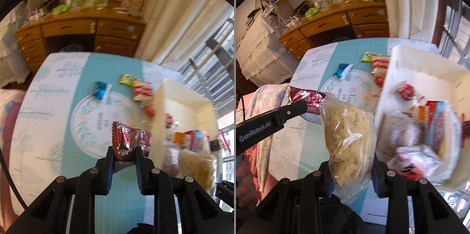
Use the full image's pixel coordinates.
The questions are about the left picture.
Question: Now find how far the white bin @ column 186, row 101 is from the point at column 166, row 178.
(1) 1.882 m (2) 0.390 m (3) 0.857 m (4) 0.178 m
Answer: (2)

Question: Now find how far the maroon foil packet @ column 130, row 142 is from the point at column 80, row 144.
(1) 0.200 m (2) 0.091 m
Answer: (1)

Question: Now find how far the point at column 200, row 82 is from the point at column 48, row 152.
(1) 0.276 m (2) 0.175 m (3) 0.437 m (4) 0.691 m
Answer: (4)

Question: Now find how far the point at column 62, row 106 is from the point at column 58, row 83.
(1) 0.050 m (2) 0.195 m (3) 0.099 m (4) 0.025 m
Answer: (3)

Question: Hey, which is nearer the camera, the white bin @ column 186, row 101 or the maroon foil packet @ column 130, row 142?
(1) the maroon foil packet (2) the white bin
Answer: (1)

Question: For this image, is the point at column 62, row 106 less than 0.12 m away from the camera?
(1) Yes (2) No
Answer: (2)

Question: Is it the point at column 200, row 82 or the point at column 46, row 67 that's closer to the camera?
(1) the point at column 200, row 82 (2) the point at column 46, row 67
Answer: (2)

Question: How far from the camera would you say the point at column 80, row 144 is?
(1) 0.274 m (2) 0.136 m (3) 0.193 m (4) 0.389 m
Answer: (1)

